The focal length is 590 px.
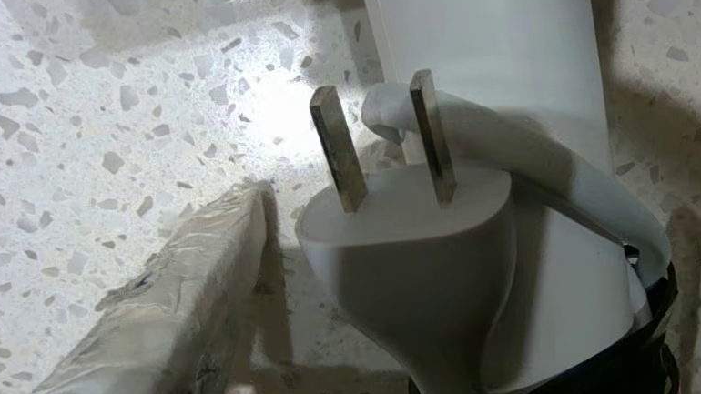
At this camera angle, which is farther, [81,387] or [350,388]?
[350,388]

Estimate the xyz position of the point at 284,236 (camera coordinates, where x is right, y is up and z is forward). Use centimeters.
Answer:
(-1.4, -0.9, 13.4)

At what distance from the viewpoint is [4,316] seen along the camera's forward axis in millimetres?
138

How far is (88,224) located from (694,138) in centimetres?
13.4

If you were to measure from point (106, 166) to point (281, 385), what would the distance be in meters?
0.062

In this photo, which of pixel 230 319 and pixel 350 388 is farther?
pixel 350 388

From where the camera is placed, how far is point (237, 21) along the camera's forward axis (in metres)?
0.124

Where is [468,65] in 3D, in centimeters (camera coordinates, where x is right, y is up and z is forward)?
(2.0, 2.2, 10.0)

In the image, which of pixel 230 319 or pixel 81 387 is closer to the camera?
pixel 81 387

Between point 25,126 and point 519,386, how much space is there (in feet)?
0.355

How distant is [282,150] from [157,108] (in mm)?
26

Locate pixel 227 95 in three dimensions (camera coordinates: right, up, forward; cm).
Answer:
(-2.4, 2.0, 12.8)

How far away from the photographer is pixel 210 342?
0.094 meters

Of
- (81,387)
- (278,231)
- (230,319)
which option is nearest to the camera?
(81,387)

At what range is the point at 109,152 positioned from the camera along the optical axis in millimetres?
130

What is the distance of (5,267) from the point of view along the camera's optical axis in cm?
13.5

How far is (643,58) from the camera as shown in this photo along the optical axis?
0.123 meters

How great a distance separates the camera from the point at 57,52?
0.126 metres

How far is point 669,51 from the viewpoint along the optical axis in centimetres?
12.3

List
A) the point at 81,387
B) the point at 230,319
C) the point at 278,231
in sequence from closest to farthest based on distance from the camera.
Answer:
the point at 81,387
the point at 230,319
the point at 278,231

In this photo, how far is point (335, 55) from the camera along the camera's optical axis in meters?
0.125

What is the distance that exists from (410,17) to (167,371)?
2.62 inches

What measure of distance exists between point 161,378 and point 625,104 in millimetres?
107
